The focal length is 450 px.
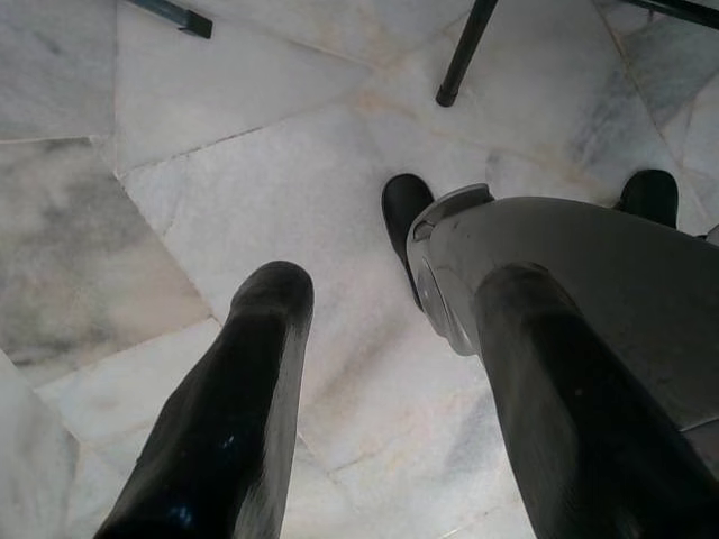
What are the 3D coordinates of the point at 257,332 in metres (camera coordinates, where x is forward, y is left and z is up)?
(0.070, 0.016, -0.009)

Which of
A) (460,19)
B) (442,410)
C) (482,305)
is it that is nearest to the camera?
(482,305)

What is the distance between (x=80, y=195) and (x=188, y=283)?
0.589 feet

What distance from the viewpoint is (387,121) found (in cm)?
56.2

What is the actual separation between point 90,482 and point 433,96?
747 mm

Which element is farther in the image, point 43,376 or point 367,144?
point 43,376

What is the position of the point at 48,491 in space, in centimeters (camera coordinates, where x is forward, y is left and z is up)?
(69.2, 48.6, -33.8)

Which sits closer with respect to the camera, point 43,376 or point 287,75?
point 287,75

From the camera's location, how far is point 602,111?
558 mm

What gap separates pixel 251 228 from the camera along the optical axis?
0.594 metres

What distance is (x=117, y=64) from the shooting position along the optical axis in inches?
21.71

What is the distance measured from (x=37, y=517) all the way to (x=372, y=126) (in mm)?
785

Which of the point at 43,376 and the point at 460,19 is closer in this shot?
the point at 460,19

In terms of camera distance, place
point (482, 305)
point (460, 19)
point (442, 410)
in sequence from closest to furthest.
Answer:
1. point (482, 305)
2. point (460, 19)
3. point (442, 410)

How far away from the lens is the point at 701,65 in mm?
538

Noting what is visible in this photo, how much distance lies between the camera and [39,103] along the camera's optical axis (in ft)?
1.851

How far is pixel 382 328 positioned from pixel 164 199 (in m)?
0.335

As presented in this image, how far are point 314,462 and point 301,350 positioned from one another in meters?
0.631

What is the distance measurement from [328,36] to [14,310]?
22.33 inches

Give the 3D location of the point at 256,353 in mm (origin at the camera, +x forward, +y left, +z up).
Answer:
(66, 16, -12)

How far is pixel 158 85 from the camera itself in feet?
1.825

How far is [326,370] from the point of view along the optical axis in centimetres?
63.2

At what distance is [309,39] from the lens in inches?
21.39
